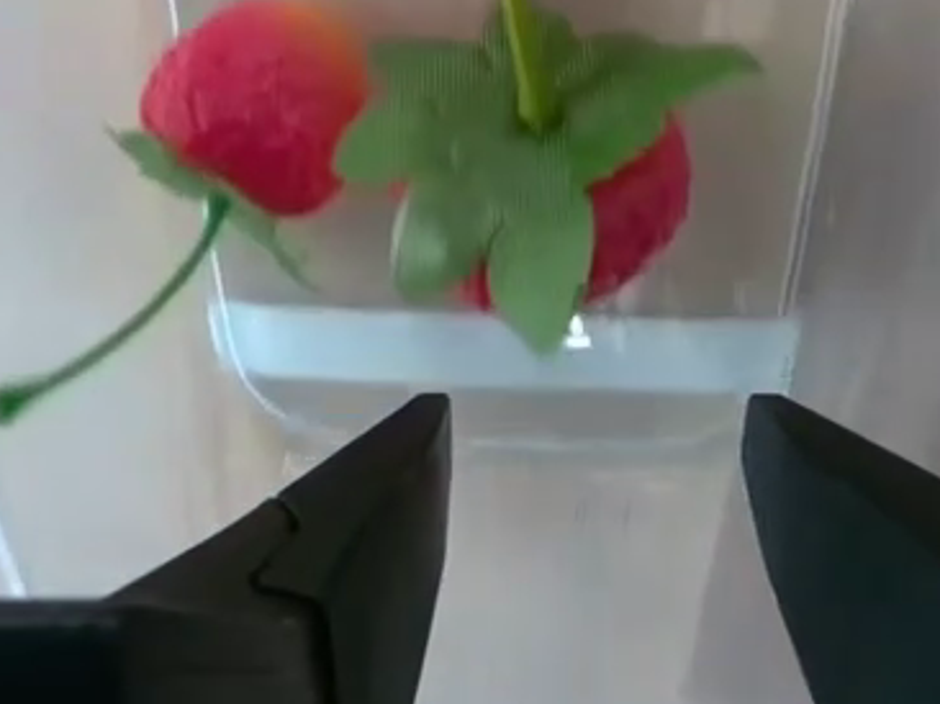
Nudging the red berry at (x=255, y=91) sideways with fingers on its left side in the camera's view: away from the gripper or toward the gripper?
A. away from the gripper
B. toward the gripper
B. toward the gripper
If the gripper moved a little to the left in this view, would it get closer to the red berry?
A. no
B. yes
B. yes
